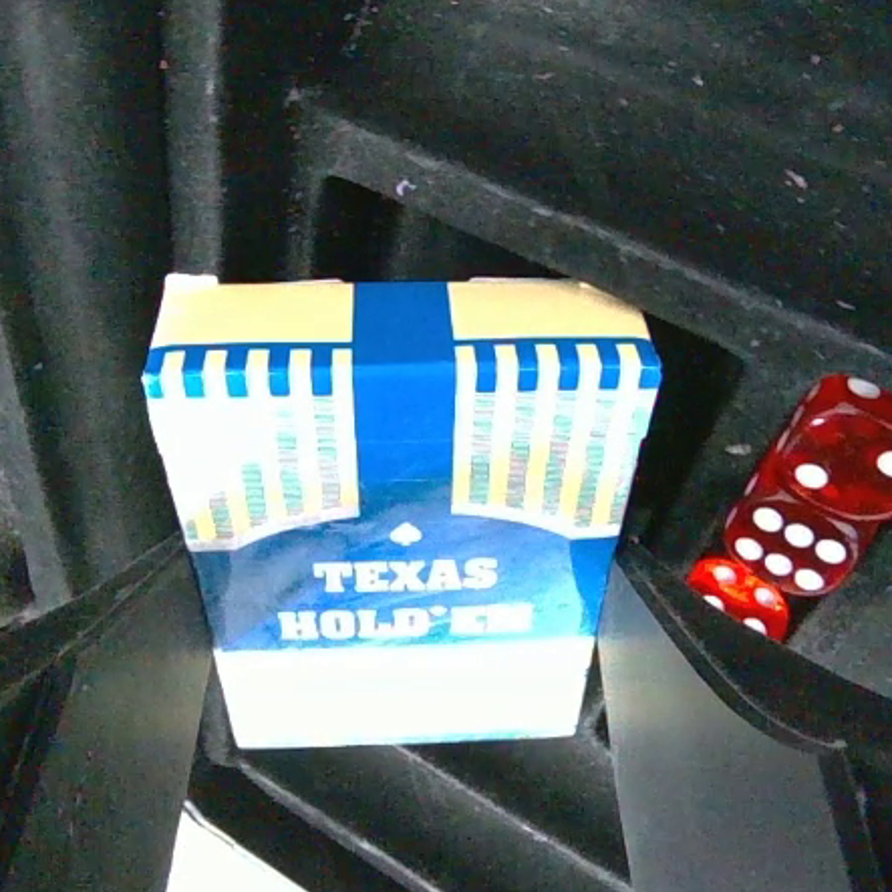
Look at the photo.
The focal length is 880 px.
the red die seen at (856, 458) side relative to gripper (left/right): Right.
